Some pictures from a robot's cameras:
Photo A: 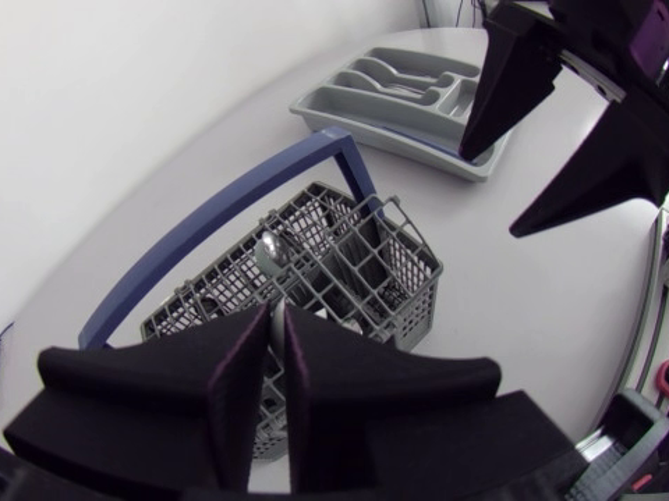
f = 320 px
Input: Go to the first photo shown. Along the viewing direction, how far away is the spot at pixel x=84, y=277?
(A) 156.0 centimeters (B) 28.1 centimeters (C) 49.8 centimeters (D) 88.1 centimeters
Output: (C) 49.8 centimeters
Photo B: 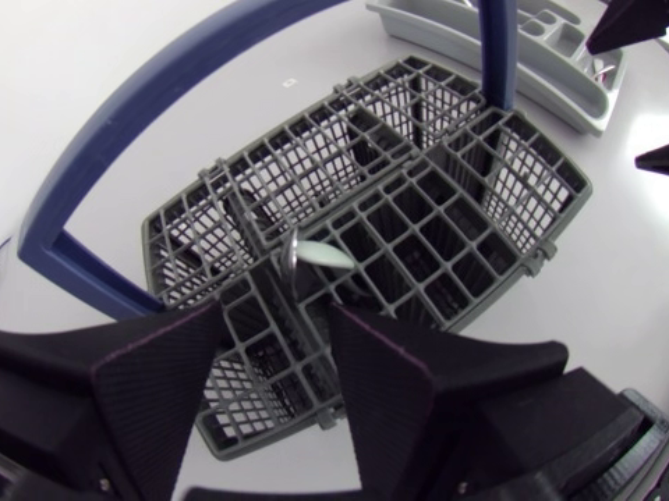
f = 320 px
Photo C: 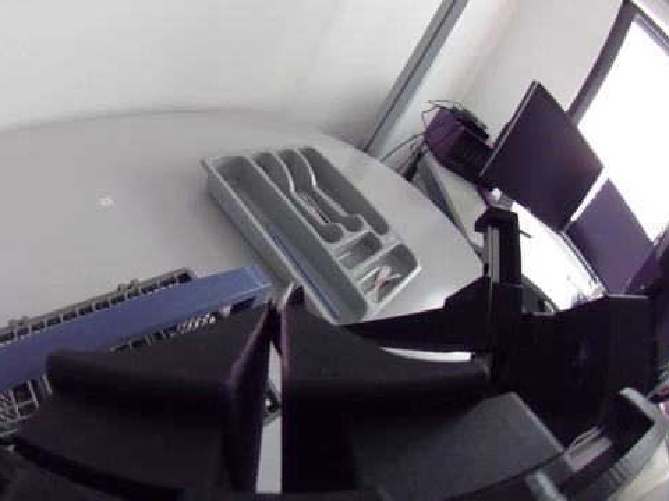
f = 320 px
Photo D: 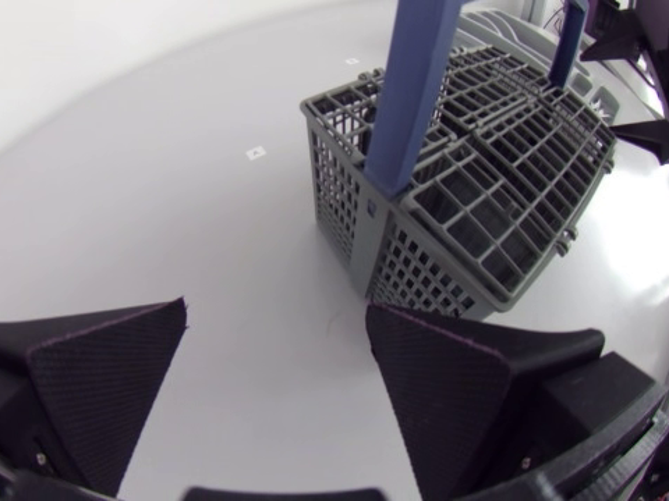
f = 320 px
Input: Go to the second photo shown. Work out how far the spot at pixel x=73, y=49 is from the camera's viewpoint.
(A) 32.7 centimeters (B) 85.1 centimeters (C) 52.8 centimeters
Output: (A) 32.7 centimeters
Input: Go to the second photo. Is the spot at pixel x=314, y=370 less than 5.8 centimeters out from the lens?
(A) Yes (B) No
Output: (B) No
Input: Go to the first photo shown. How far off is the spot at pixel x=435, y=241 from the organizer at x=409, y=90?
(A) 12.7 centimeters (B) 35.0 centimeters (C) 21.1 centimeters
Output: (B) 35.0 centimeters
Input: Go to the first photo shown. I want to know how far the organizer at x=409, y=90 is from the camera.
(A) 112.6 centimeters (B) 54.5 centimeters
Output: (B) 54.5 centimeters
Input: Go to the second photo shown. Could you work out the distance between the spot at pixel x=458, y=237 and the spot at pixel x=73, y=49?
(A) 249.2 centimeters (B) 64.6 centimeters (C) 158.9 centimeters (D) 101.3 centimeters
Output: (B) 64.6 centimeters
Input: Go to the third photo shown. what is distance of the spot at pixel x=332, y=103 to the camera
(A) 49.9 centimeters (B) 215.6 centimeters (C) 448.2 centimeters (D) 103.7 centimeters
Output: (D) 103.7 centimeters
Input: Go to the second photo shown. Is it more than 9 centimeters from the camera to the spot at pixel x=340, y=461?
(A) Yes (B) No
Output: (A) Yes
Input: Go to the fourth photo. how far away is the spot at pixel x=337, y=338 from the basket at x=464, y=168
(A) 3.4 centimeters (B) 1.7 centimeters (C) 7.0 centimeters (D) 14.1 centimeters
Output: (D) 14.1 centimeters
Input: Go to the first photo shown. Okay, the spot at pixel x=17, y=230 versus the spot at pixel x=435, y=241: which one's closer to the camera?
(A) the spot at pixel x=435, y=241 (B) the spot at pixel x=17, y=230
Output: (A) the spot at pixel x=435, y=241
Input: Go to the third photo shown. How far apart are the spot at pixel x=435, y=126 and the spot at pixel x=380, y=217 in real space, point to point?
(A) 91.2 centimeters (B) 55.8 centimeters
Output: (A) 91.2 centimeters
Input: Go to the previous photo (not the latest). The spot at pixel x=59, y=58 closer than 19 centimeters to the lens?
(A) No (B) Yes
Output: (A) No
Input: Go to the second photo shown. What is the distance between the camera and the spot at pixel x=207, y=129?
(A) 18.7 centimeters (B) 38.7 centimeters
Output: (B) 38.7 centimeters
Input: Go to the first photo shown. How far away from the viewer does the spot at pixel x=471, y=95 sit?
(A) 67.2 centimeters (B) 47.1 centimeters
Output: (B) 47.1 centimeters
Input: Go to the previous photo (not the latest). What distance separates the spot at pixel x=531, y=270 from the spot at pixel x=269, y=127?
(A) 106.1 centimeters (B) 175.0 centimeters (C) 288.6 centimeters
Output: (A) 106.1 centimeters
